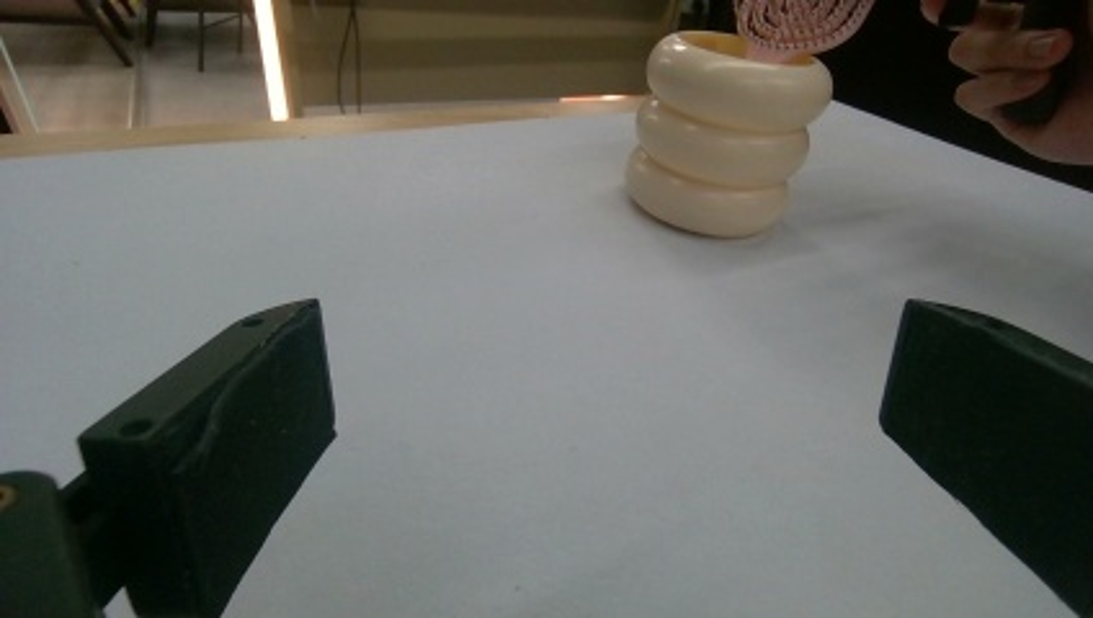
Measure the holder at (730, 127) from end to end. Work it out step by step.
True span: about 10.3 cm
Opposite edges: (693, 233), (750, 45)
Apparent span = sqrt((750 - 693)^2 + (233 - 45)^2) = 196 px
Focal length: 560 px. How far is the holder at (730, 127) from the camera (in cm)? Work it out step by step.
Distance from the camera = focal length * true span / apparent span = 560 * 10.3 / 196 = 29.4 cm
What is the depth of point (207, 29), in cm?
313.7
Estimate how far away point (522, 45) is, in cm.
156.2
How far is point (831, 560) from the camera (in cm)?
17.3
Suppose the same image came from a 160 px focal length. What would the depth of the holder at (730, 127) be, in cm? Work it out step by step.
Distance from the camera = focal length * true span / apparent span = 160 * 10.3 / 196 = 8.4 cm
